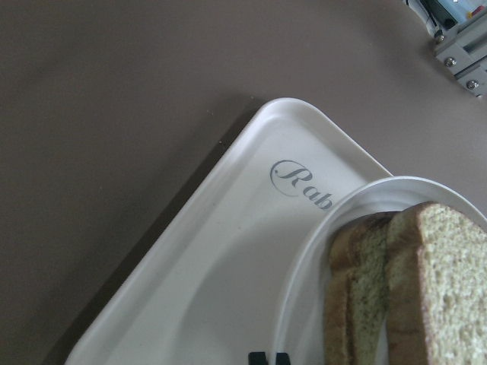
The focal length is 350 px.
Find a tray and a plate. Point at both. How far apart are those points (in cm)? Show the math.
Tray: pixel (196, 303), depth ≈ 17.9 cm
Plate: pixel (298, 336), depth ≈ 18.1 cm
Difference in the image plane ≈ 5.5 cm
Depth difference = 18.1 - 17.9 = 0.2 cm
Distance = sqrt(difference in the image plane^2 + depth difference^2) = sqrt(5.5^2 + 0.2^2) = 5.5 cm
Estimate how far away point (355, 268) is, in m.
0.164
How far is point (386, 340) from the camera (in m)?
0.146
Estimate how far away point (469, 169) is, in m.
0.315
